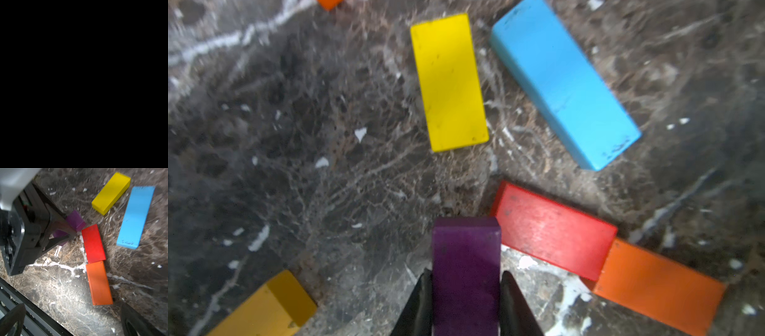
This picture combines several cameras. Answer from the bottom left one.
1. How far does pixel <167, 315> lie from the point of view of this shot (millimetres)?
Roughly 136 millimetres from the viewpoint.
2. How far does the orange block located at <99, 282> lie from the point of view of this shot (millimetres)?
Roughly 151 millimetres from the viewpoint.
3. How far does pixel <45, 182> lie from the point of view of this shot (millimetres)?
Roughly 243 millimetres from the viewpoint.
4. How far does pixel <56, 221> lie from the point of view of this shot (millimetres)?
Roughly 92 millimetres from the viewpoint.
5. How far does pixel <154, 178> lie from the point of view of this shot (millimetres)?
Roughly 169 millimetres from the viewpoint.
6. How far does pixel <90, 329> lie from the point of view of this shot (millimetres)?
Roughly 156 millimetres from the viewpoint.
